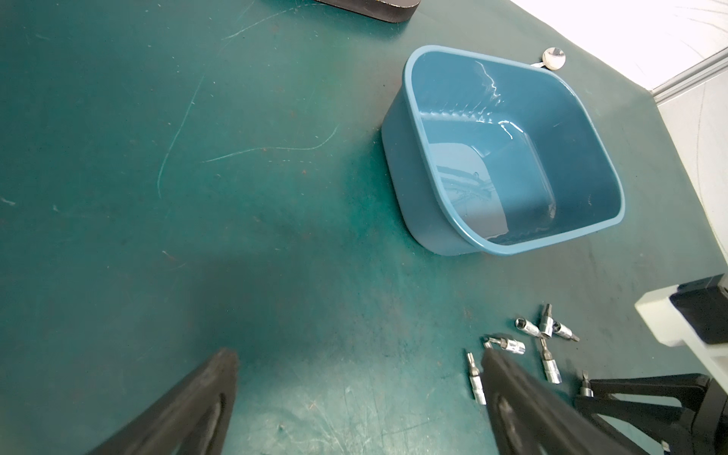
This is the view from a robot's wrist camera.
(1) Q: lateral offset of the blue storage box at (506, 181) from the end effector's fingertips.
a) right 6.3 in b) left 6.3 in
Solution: a) right 6.3 in
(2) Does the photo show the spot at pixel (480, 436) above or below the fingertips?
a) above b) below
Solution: b) below
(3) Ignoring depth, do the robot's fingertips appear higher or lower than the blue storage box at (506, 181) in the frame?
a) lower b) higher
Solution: a) lower
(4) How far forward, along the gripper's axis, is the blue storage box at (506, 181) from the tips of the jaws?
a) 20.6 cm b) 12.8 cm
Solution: a) 20.6 cm
